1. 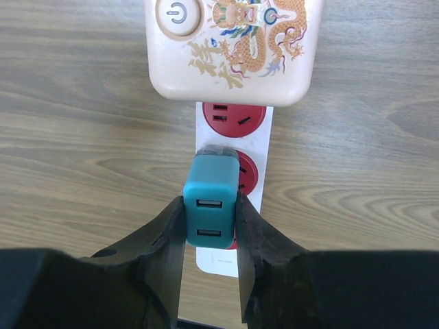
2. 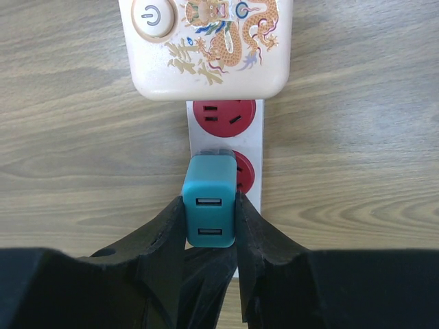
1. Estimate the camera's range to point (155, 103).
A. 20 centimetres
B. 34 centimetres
A
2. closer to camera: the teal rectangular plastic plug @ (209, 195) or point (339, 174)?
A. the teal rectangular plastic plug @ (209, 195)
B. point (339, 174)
A
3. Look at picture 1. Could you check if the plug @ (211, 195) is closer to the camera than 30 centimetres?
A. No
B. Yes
B
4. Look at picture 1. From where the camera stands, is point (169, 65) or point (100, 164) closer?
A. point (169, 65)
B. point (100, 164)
A
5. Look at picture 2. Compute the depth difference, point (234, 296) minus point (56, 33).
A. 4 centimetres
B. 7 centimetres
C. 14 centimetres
B
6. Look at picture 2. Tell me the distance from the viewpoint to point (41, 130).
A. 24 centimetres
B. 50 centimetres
A
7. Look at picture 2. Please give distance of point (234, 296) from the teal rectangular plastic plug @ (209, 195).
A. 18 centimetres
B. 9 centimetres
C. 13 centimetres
A
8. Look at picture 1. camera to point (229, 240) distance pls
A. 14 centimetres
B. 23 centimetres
A
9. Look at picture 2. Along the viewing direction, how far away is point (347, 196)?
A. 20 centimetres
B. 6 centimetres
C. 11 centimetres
A
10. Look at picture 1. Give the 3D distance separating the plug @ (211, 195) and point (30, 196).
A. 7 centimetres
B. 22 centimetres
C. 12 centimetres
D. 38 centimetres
B
